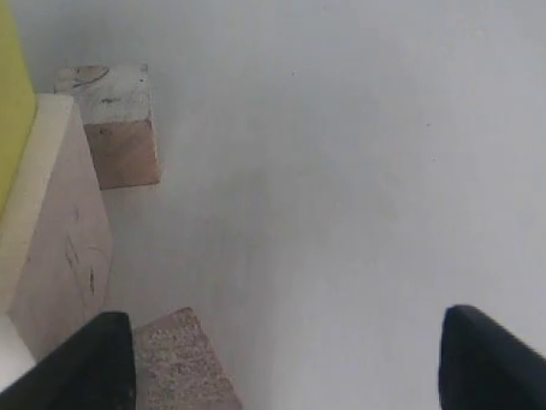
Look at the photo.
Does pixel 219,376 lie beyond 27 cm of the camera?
no
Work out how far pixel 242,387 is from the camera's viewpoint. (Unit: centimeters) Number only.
21.0
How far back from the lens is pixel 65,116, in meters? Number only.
0.184
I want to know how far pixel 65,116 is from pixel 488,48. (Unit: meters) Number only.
0.277
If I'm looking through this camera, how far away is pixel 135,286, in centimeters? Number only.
23.6
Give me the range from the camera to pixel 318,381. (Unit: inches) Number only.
8.4
